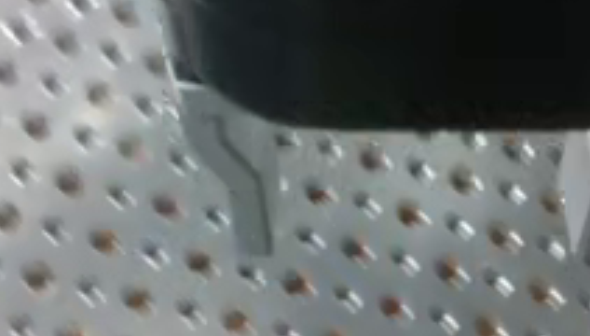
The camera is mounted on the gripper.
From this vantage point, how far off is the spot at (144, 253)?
0.247 m
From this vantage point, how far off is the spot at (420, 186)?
0.256 m
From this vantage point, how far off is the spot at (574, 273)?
0.246 m
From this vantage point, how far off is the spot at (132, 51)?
0.269 m
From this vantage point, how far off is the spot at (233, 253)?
0.247 m
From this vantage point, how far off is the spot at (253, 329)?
0.240 m
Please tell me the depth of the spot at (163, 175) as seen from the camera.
0.256 m
